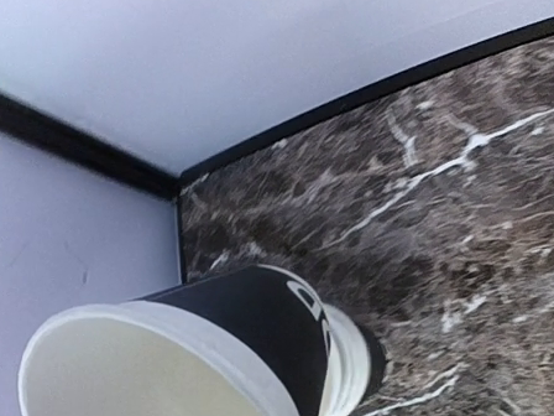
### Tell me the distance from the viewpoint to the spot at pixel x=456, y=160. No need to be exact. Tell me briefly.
Depth: 367 millimeters.

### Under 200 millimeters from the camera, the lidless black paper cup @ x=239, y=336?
Yes.

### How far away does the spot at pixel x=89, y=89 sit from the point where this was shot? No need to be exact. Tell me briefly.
404 millimeters or so.

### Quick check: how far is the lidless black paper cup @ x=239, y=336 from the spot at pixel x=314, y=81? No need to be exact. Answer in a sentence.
That's roughly 383 millimeters.

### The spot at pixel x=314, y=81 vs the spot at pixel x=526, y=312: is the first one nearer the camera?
No.

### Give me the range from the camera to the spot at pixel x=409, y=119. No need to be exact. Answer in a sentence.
It's about 404 millimeters away.

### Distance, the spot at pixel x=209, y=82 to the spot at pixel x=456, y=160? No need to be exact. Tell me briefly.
approx 257 millimeters

